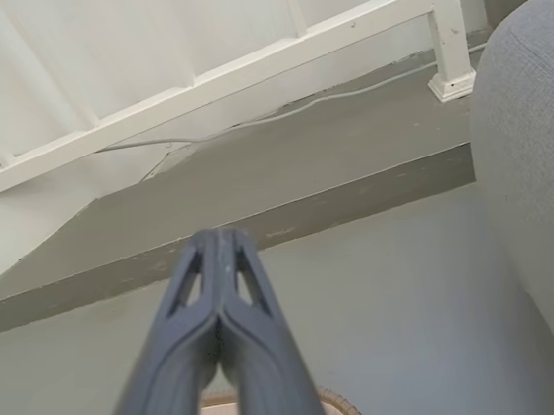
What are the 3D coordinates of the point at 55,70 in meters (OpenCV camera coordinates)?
(-0.357, -0.222, 0.735)

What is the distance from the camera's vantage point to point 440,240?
685 millimetres

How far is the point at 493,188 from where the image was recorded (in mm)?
473

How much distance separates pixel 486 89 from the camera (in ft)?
1.450

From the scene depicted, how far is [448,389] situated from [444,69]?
1.602ft

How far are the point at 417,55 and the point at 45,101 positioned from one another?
72.2 centimetres

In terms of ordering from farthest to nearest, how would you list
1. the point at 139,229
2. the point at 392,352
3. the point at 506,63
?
the point at 139,229 > the point at 392,352 > the point at 506,63

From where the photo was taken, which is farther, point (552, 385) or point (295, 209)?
point (295, 209)

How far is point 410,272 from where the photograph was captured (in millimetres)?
664

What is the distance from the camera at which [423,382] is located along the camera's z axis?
1.791 ft

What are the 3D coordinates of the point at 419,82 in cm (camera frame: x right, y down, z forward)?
(24.3, -21.5, 87.8)

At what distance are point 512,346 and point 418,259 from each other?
0.163 metres

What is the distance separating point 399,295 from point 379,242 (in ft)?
0.339

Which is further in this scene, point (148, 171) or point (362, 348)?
point (148, 171)

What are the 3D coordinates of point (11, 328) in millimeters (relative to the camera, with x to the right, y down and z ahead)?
(-518, 240, 880)

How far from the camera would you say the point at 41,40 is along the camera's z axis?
2.318 feet

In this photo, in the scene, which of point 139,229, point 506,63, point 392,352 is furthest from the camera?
point 139,229

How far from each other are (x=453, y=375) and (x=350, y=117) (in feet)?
1.555

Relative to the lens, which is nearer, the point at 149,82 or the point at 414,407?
the point at 414,407

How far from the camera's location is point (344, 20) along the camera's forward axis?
730mm

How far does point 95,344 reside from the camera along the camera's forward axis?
76.8cm

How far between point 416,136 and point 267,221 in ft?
0.841

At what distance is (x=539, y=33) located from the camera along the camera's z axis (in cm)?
38.6
